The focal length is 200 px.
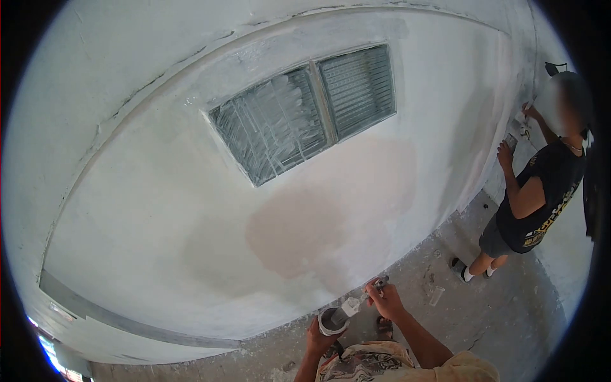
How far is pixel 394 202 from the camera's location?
2.423 ft

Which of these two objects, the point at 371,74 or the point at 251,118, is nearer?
the point at 251,118

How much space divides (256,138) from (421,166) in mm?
641

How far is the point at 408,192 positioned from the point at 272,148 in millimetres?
645

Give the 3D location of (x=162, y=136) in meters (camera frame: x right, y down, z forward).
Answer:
(-0.225, -0.090, 0.252)

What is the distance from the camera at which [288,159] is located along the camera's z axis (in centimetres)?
38.0

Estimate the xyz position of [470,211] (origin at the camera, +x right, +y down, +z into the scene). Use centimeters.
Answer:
(173.8, 19.7, 142.5)

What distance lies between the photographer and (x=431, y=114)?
48.6 cm

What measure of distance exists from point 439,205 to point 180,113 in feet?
4.619

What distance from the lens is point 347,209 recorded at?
0.586 meters

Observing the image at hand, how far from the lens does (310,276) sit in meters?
0.815

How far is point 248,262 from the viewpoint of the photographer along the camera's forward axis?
555mm

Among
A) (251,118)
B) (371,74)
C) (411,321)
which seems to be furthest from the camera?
(411,321)

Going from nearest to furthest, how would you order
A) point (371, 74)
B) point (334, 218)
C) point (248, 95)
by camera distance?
1. point (248, 95)
2. point (371, 74)
3. point (334, 218)

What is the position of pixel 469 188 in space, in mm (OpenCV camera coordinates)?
(1381, -27, 1151)

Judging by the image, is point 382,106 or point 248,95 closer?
point 248,95

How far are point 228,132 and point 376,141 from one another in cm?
34.9

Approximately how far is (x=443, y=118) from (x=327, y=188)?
1.662 feet

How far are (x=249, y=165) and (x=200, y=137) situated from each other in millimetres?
106

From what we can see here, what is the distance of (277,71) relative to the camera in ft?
0.860

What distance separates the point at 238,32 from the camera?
0.138 m

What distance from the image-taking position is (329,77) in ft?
1.019

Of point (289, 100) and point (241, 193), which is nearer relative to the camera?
point (289, 100)
